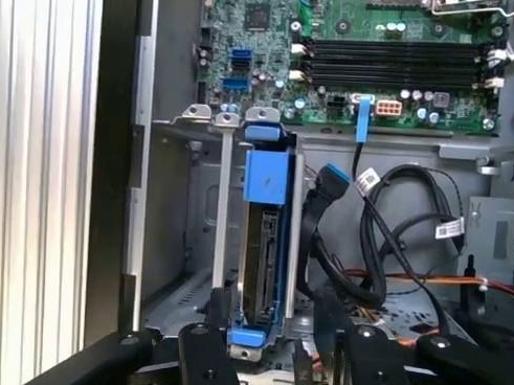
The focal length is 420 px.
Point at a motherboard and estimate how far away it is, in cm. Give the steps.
Location: (319, 24)
Endpoints: (202, 19), (506, 37)
Span in the image = √((506 - 202)² + (37 - 19)²) = 305 px
True span ≈ 24.3 cm
Distance = focal length · true span / span in the image = 420 · 24.3 / 305 = 33.5 cm
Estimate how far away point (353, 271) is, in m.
0.339
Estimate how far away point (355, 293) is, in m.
0.252
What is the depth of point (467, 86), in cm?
32.0
